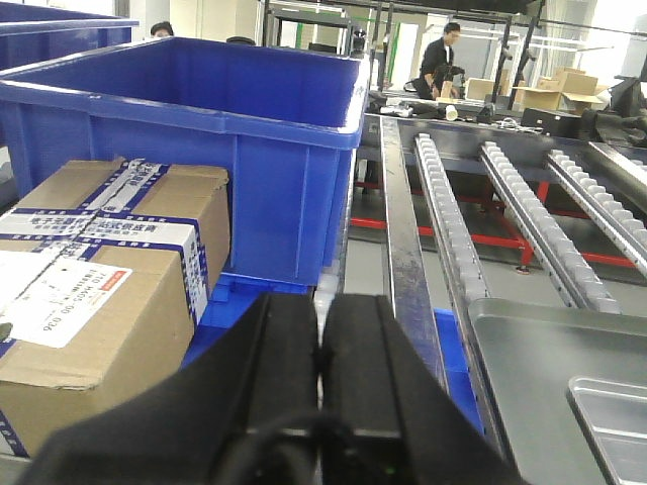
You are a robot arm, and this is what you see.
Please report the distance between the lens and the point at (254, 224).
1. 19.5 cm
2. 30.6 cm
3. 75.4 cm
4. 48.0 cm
4
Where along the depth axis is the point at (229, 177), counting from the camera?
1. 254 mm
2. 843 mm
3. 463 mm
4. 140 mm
3
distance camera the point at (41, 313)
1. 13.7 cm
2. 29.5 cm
2
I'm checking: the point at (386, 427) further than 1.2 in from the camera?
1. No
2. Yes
2
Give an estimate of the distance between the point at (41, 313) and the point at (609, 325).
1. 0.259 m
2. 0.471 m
2
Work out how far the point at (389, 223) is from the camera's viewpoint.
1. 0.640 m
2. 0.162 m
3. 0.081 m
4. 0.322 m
1
